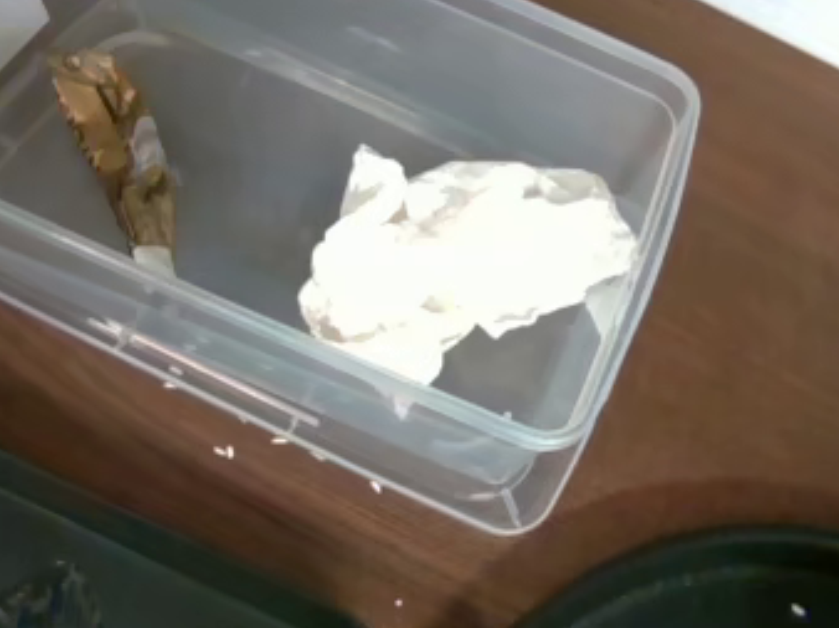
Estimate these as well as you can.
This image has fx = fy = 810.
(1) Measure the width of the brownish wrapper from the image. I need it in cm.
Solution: 3.4 centimeters.
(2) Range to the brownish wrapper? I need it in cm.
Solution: 38.5 centimeters.
